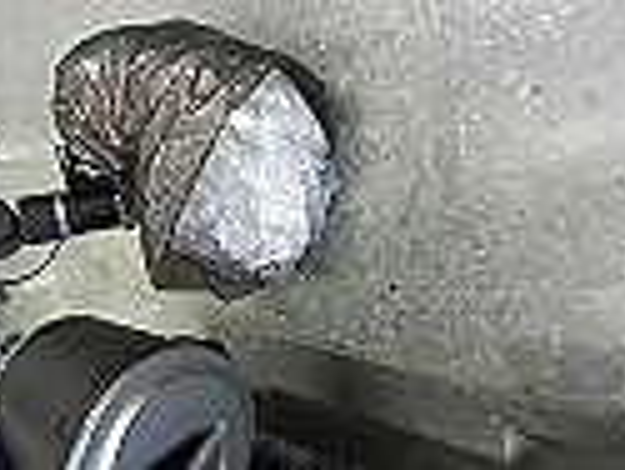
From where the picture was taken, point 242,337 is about sixty-nine centimetres away.
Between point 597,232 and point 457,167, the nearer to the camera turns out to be point 597,232.
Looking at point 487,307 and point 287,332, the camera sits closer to point 487,307.
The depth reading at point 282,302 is sixty-one centimetres.
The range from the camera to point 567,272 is thirty-eight centimetres.
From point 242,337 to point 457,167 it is forty-two centimetres.
